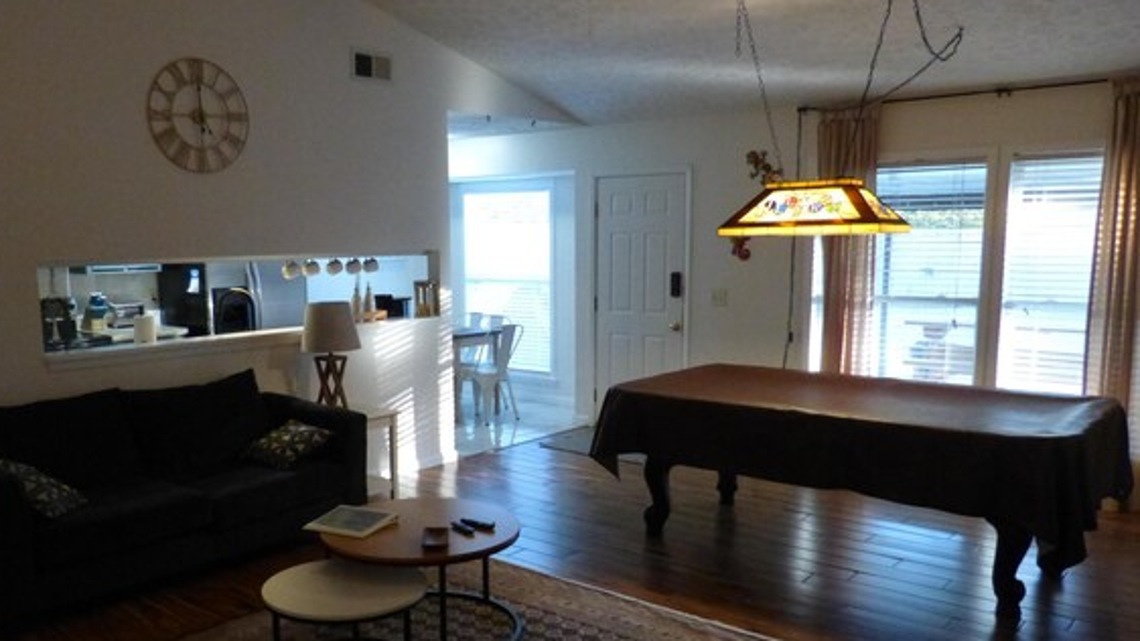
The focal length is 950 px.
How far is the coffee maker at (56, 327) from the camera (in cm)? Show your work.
Edges: (56, 296), (62, 349)
Real size: about 26.7 cm
Size in pixels = sqrt((62 - 56)^2 + (349 - 296)^2) = 53 px
Distance from the camera = focal length * real size / size in pixels = 950 * 26.7 / 53 = 478.6 cm
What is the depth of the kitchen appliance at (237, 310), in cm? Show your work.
Edges: (234, 287), (234, 333)
Real size: about 26.8 cm
Size in pixels = 333 - 287 = 46 px
Distance from the camera = focal length * real size / size in pixels = 950 * 26.8 / 46 = 553.5 cm
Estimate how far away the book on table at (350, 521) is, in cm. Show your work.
Edges: (310, 521), (395, 524)
Real size: about 32.2 cm
Size in pixels = sqrt((395 - 310)^2 + (524 - 521)^2) = 85 px
Distance from the camera = focal length * real size / size in pixels = 950 * 32.2 / 85 = 359.9 cm
